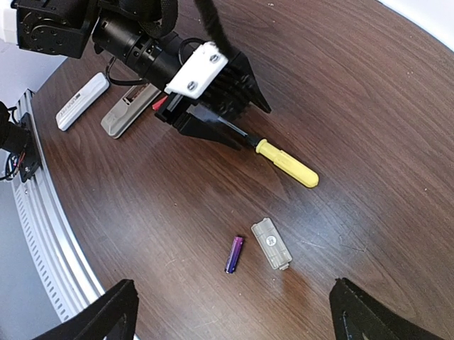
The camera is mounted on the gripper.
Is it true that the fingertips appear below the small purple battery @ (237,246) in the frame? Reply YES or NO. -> YES.
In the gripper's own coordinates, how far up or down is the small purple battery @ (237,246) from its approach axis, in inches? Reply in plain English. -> The TCP, moving up or down in gripper coordinates to center on the small purple battery @ (237,246), needs to go 3.8 in down.
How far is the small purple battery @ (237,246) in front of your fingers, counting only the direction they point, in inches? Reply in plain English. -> Counting only the direction the gripper points, the small purple battery @ (237,246) is ahead of the jaw tips by 5.5 in.
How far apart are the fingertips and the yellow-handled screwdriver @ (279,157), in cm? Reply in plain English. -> The yellow-handled screwdriver @ (279,157) lies roughly 20.0 cm from the fingertips.
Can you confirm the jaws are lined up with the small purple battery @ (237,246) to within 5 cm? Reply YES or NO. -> NO
